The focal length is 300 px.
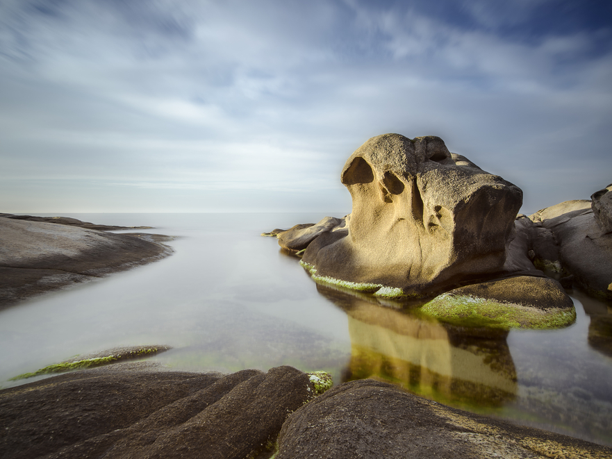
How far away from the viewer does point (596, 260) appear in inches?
287

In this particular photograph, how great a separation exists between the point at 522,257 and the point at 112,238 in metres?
13.3

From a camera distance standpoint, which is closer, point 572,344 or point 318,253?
point 572,344

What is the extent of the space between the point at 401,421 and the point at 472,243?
4.91 metres

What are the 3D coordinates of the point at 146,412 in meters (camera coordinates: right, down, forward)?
(-1.26, 1.45, 2.34)

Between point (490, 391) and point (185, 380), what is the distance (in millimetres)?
3198

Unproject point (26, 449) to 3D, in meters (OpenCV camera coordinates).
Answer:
(-1.77, 1.39, 1.84)

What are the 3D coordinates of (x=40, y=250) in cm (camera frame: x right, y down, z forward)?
(-668, 53, 732)

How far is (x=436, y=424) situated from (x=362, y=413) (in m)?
0.49

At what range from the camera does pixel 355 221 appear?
901 cm

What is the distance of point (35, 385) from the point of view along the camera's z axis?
2772mm

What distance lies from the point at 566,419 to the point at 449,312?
2803 mm

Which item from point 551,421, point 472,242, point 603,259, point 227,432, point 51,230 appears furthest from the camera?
point 51,230

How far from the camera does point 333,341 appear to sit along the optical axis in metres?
4.70

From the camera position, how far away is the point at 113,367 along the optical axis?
3522mm

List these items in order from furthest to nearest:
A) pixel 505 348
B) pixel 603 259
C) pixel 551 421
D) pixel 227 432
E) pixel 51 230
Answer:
pixel 51 230
pixel 603 259
pixel 505 348
pixel 551 421
pixel 227 432

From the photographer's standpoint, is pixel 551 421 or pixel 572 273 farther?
pixel 572 273

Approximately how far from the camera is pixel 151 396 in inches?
99.6

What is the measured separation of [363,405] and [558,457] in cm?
111

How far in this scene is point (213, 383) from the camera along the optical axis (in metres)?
2.88

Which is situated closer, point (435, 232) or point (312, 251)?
point (435, 232)

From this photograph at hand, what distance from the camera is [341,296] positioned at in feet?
24.0

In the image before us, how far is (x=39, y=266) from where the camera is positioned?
22.2 feet
